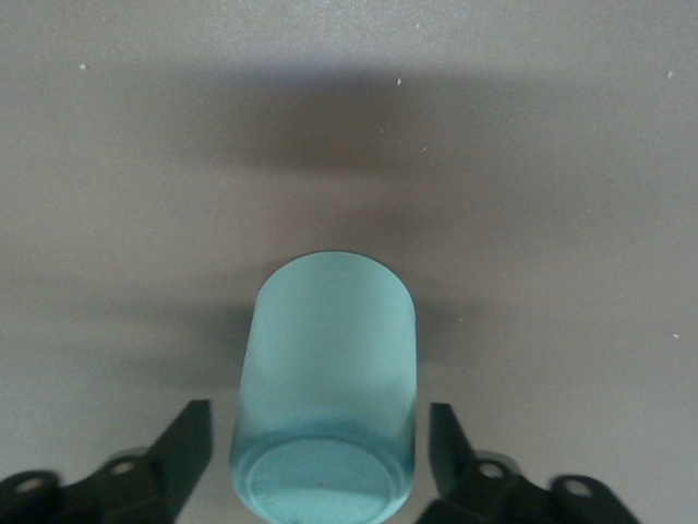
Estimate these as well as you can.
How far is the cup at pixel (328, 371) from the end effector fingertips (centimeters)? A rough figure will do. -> Around 5 cm to the cup at pixel (328, 371).
